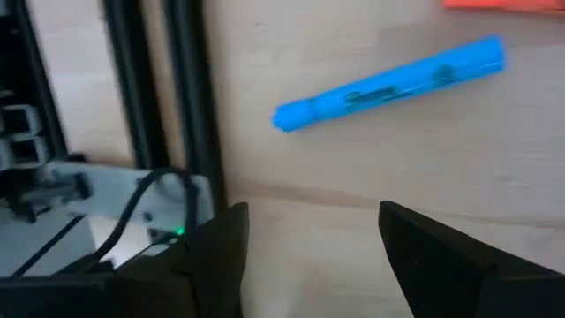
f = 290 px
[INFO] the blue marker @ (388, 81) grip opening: 1.6 cm
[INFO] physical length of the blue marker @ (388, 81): 12.4 cm
